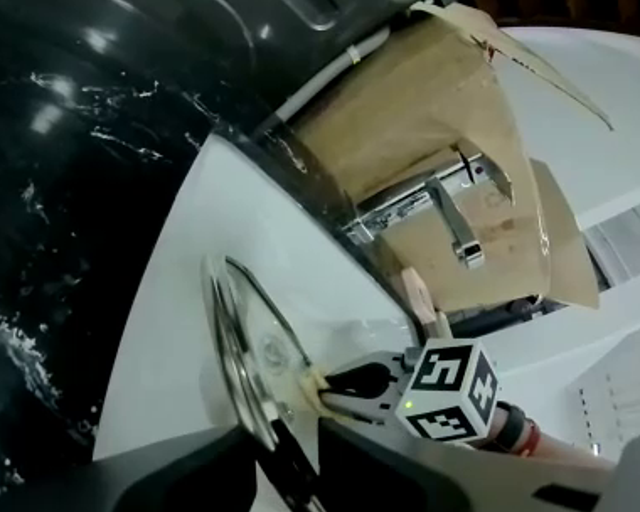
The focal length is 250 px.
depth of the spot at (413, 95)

About 29.8 cm

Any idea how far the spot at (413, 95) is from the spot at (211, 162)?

About 25.8 cm

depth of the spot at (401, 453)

About 5.7 cm

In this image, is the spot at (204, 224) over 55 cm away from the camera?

No

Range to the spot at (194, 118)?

About 14.4 cm

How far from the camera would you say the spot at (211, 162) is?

About 20.8 cm

